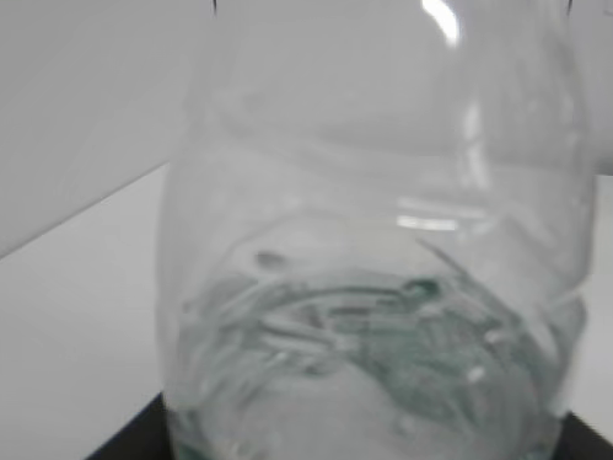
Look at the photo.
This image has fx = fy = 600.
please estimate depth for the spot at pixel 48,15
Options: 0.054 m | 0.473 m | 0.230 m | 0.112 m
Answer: 0.473 m
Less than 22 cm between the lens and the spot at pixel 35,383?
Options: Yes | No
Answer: No
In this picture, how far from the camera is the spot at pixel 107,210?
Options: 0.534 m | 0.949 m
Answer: 0.534 m
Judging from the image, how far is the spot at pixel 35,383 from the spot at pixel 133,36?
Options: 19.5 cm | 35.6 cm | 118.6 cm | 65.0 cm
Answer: 35.6 cm
